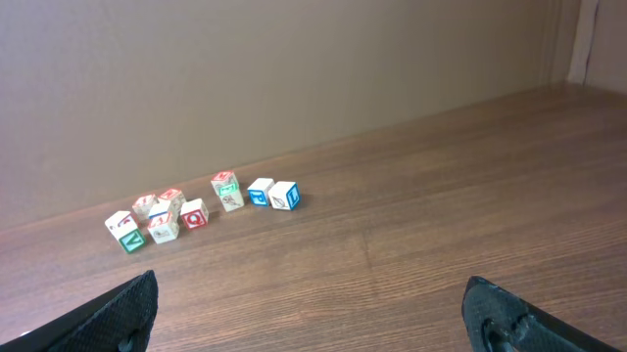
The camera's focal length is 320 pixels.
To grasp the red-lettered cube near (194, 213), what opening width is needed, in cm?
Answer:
about 3.6 cm
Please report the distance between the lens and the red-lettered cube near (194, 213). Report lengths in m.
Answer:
about 0.461 m
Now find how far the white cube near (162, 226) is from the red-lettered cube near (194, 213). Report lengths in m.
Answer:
about 0.046 m
